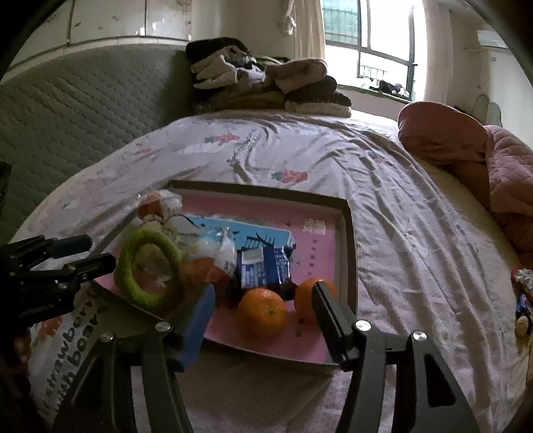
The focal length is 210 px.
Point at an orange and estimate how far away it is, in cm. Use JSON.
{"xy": [262, 311], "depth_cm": 14.4}
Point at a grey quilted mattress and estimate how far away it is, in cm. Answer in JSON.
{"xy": [132, 101], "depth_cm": 67.8}
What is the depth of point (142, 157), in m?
0.500
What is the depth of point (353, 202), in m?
0.319
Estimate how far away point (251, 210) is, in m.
0.298
